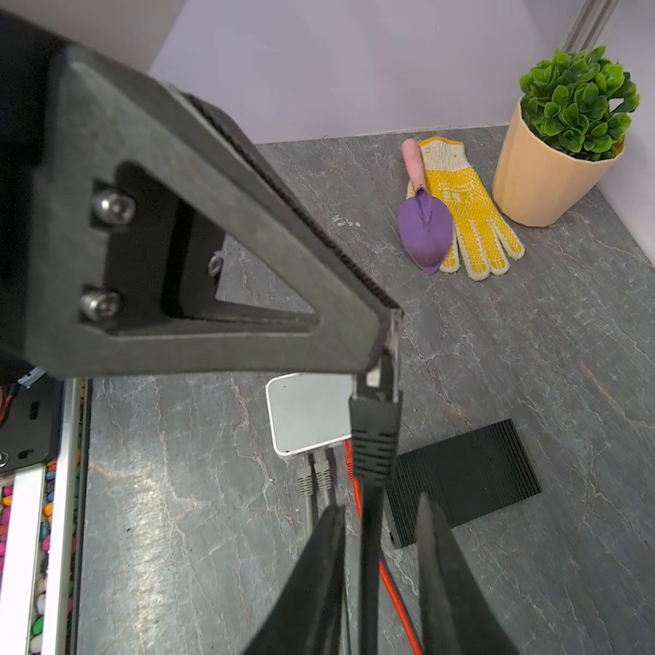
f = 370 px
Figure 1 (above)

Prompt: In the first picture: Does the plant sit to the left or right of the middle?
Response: right

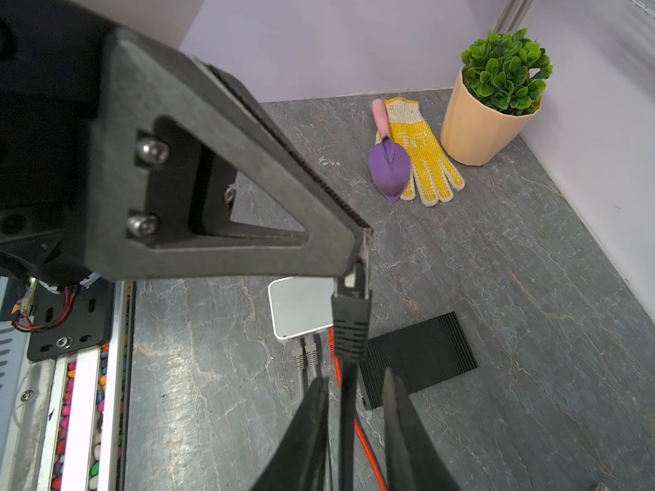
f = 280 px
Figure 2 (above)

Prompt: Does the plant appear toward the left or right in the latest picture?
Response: right

